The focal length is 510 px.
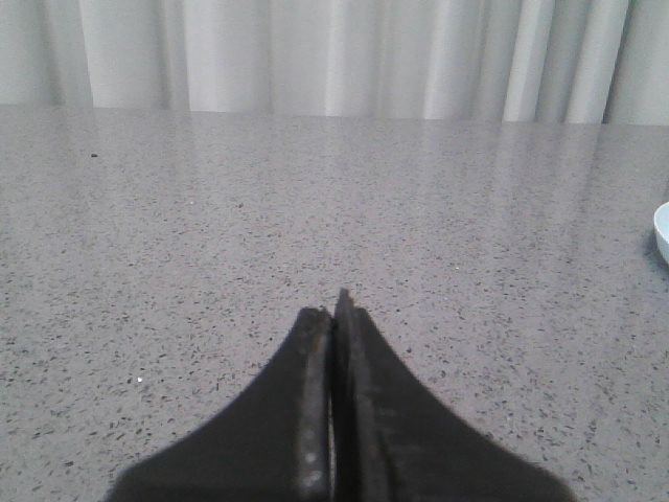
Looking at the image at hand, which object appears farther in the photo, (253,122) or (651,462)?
(253,122)

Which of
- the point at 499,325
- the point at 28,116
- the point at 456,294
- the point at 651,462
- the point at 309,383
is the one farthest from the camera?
the point at 28,116

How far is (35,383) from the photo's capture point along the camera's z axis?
21.7 cm

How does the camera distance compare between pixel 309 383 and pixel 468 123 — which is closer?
pixel 309 383

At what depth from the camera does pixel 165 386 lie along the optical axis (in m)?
0.217

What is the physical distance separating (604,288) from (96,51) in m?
0.634

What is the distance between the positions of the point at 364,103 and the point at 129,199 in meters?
0.388

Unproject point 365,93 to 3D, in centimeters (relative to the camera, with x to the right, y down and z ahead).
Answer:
(4.0, -18.2, 69.5)

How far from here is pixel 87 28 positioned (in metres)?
0.640

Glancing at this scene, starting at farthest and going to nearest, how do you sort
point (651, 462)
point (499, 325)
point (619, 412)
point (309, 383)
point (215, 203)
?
point (215, 203) > point (499, 325) > point (619, 412) > point (651, 462) > point (309, 383)

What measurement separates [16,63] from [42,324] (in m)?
0.567

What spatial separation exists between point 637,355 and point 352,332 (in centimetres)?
20.2

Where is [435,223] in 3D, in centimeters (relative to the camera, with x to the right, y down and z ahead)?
(7.3, -0.3, 37.6)

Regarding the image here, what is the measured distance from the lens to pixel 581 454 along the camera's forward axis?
0.626 ft

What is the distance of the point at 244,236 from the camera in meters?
0.348

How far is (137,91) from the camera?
68.8 cm

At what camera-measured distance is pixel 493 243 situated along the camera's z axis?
349 mm

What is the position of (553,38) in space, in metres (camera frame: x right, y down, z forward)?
(0.279, -0.243, 0.663)

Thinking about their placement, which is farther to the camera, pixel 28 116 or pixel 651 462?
pixel 28 116

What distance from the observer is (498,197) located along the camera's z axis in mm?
428

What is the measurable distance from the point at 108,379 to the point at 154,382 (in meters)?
0.020

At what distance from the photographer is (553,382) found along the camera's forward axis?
22.5 centimetres

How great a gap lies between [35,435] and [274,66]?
57.6 centimetres
